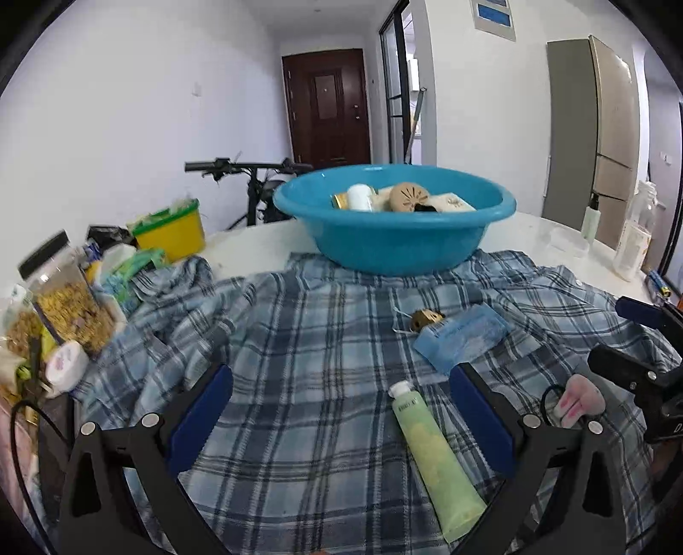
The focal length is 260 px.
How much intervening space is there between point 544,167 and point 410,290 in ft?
6.352

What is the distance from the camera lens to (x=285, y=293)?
0.273 m

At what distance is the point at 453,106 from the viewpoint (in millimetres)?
1162

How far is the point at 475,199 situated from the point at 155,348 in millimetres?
481

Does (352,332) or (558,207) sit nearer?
(352,332)

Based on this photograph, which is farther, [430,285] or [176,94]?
[176,94]

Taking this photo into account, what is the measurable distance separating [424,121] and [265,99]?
1747 millimetres

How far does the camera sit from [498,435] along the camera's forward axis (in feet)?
0.206

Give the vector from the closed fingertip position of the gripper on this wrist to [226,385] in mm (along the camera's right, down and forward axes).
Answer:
(-48, 6, -33)

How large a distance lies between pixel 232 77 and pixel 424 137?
1.396 meters

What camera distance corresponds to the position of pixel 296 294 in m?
0.279

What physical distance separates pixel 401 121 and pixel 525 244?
8.444 ft

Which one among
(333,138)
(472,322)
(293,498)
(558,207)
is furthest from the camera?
(333,138)

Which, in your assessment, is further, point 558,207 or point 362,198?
point 558,207

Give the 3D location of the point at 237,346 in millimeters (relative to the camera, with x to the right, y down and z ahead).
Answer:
(-90, 51, 214)

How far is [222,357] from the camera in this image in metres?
0.205

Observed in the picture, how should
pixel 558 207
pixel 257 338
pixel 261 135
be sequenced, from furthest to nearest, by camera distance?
pixel 261 135 > pixel 558 207 > pixel 257 338

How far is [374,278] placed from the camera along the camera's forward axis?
31.7 centimetres

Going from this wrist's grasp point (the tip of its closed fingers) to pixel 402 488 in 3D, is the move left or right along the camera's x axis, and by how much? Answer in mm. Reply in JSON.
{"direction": "right", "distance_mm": 38}

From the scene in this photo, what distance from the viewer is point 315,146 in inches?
142.65

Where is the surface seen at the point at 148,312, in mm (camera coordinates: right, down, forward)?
(-203, 25, 221)

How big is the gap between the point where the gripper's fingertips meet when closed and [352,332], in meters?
0.118

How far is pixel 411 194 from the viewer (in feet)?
1.285

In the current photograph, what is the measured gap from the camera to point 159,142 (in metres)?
0.701

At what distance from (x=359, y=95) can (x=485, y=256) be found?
4003 millimetres

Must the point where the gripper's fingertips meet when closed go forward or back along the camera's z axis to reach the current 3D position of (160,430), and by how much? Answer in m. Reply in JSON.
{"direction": "back", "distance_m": 0.074}

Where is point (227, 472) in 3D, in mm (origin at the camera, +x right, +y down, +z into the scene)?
(-79, 128, 136)
